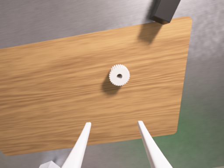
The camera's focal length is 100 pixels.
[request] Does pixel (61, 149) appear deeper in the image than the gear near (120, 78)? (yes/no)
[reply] Yes.
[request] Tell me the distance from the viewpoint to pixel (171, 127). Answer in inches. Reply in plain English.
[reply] The distance from the camera to pixel (171, 127) is 10.7 in.
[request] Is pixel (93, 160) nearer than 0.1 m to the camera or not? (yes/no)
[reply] No.
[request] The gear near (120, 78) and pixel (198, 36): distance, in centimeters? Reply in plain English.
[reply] Going straight from the gear near (120, 78) to pixel (198, 36) covers 16.5 cm.
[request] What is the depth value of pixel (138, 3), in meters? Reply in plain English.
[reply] Seen from the camera, pixel (138, 3) lies at a depth of 0.162 m.
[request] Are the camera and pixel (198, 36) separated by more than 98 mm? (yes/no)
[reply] Yes.
